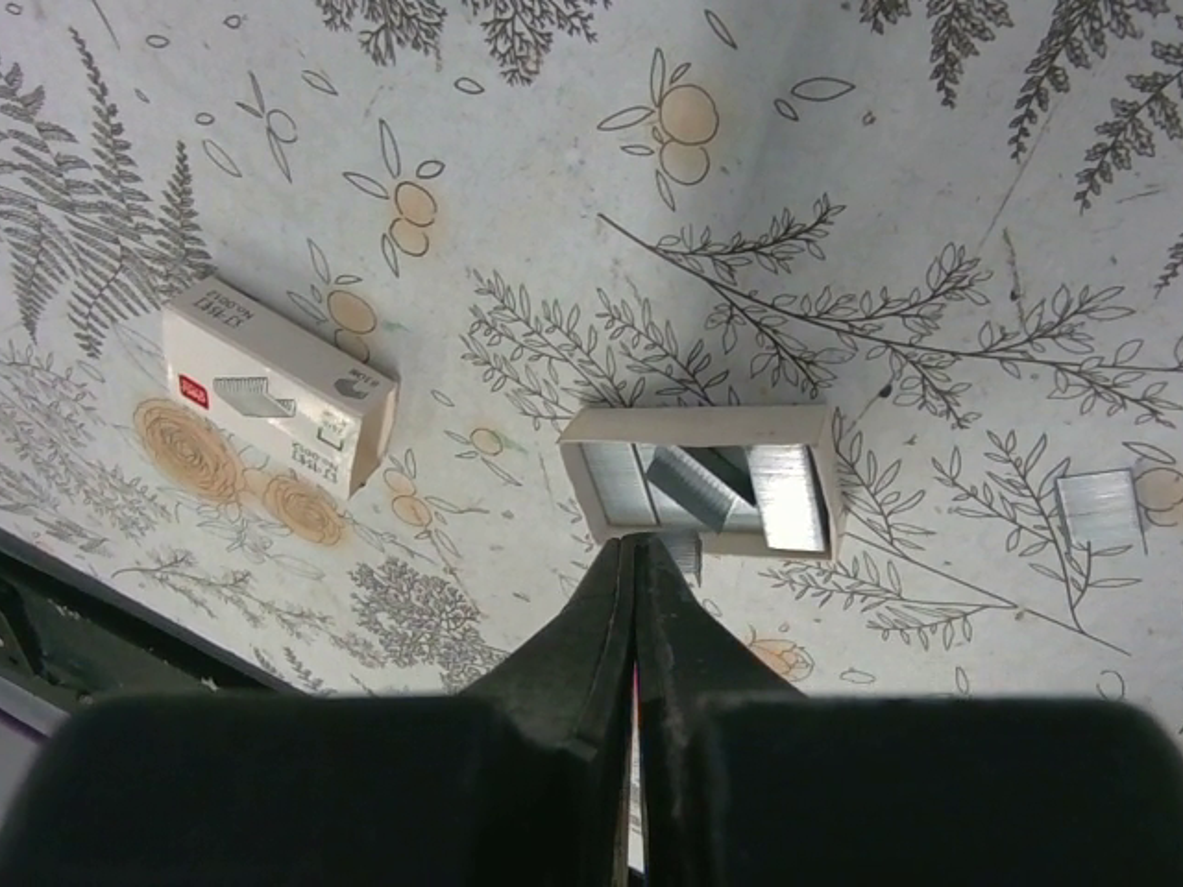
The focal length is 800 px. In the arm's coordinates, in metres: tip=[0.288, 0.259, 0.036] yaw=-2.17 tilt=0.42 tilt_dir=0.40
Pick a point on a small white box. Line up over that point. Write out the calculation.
Small white box: at (272, 383)
Where the gripper would land: (675, 480)
Error right in the picture ≈ -0.097 m
Error up in the picture ≈ 0.007 m
Picture right, in the arm's axes = (cos(yaw), sin(yaw)) = (cos(-2.17), sin(-2.17)) = (-0.564, -0.826)
Picture up, in the arm's axes = (-sin(yaw), cos(yaw)) = (0.826, -0.564)
Move = error right × picture right + error up × picture up = -0.097 × (-0.564, -0.826) + 0.007 × (0.826, -0.564) = (0.060, 0.076) m
New position = tip + move = (0.288, 0.259) + (0.060, 0.076) = (0.348, 0.335) m
Length of the move = √(0.060² + 0.076²) = 0.097 m
Already lined up (within 0.02 m)? 0.097 ≥ 0.02, so no
